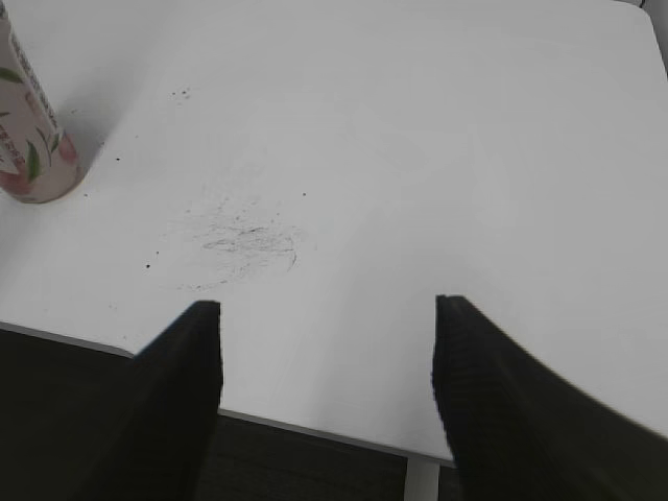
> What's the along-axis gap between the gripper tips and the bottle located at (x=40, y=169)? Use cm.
about 28 cm
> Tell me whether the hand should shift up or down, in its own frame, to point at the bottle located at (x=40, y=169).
down
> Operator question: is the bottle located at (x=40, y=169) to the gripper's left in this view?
yes
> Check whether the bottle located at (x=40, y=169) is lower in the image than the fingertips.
no
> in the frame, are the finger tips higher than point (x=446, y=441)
yes
